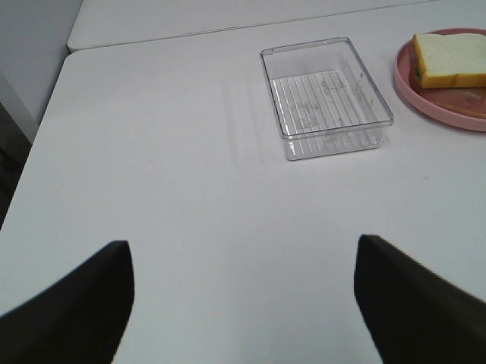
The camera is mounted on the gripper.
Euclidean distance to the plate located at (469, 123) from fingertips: 44.8 centimetres
